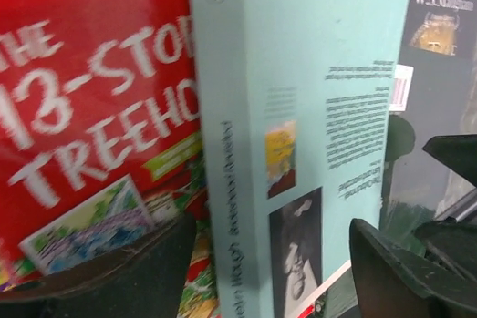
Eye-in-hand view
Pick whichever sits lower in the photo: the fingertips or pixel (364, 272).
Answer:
pixel (364, 272)
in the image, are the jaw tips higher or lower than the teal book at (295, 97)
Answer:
lower
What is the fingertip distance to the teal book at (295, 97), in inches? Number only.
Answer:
2.1
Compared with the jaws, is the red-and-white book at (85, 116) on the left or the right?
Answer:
left
